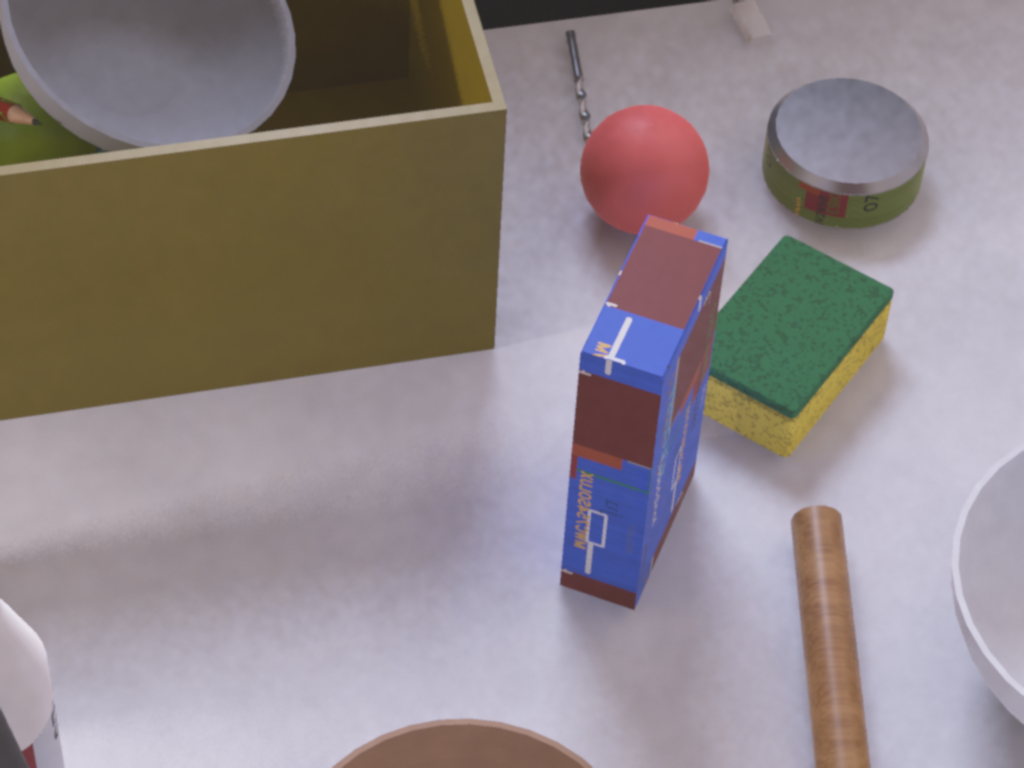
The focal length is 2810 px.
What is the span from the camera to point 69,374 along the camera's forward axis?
1356mm

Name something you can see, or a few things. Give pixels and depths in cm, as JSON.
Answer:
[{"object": "ball", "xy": [644, 167], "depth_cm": 141.6}]

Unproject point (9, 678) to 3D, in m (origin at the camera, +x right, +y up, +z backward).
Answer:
(-0.195, -0.114, -1.093)

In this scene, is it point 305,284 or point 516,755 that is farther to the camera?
point 305,284

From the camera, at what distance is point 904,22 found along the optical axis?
5.168 ft

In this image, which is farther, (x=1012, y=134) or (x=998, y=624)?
(x=1012, y=134)

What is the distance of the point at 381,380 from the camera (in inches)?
54.99

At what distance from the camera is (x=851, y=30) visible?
1569mm

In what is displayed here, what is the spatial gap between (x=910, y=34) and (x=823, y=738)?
484 millimetres

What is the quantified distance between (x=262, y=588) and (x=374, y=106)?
0.318 meters

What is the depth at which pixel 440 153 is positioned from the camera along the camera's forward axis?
1.294 m

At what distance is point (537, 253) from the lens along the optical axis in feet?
4.772

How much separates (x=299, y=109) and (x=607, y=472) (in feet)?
1.183

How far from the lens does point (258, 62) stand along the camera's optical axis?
53.34 inches

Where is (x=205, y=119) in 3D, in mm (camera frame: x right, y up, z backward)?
(-147, 127, -1345)

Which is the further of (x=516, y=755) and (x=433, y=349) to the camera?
(x=433, y=349)

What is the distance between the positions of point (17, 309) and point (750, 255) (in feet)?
1.263

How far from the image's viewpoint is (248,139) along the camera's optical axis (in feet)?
4.142
